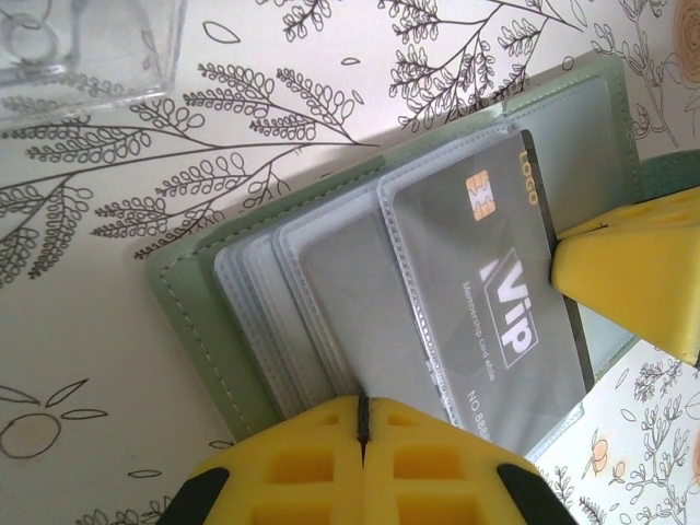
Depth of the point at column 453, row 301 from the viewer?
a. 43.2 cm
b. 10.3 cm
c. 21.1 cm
b.

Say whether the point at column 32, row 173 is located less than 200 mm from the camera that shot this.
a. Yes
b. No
a.

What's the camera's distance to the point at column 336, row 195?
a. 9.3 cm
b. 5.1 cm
a.

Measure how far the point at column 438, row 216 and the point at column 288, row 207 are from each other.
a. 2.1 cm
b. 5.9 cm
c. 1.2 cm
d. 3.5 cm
d.

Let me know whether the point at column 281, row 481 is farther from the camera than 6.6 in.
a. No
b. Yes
a.

